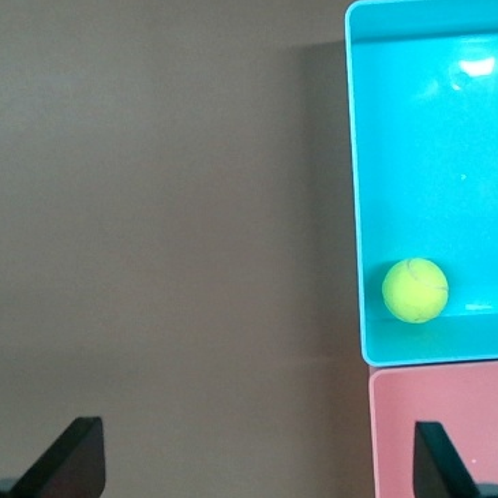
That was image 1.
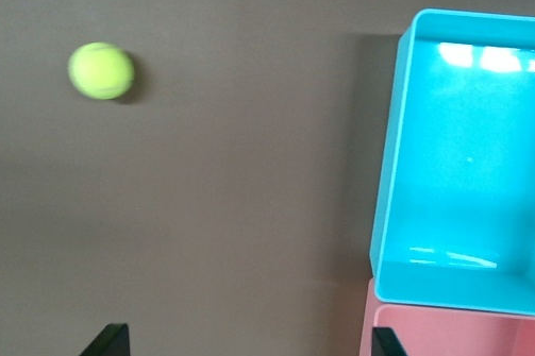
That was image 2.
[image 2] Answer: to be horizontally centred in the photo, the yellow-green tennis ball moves right.
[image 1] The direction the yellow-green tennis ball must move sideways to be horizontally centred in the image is left.
